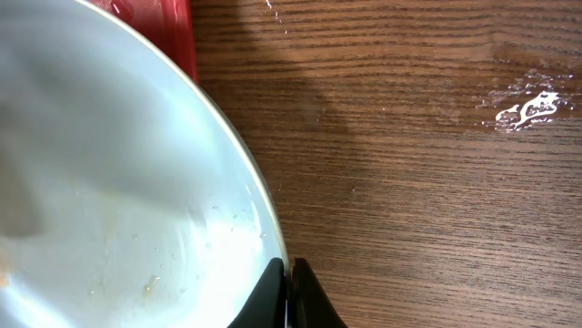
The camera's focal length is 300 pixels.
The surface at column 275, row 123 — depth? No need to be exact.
I'd say 0.12 m.
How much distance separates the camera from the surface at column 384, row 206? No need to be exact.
Around 0.12 m.
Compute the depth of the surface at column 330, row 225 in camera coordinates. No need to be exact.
The surface at column 330, row 225 sits about 0.13 m away.
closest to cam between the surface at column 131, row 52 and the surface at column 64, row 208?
The surface at column 131, row 52 is nearer.
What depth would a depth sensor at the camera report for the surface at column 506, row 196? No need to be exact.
It's 0.11 m away.
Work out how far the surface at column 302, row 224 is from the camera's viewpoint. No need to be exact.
I'd say 0.13 m.
